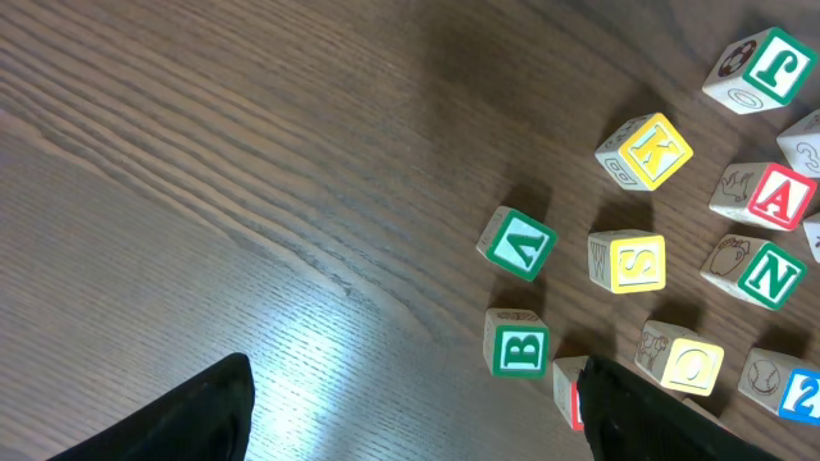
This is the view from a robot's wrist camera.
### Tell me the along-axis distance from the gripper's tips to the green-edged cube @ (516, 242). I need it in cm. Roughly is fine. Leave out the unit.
13

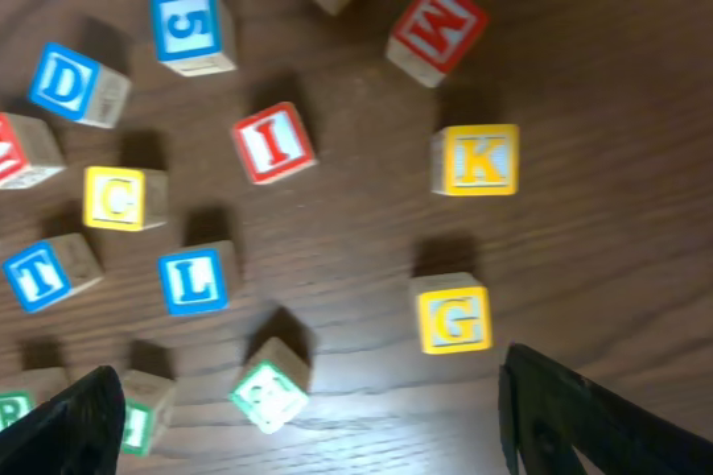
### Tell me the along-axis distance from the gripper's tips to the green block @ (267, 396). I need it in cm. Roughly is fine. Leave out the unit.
9

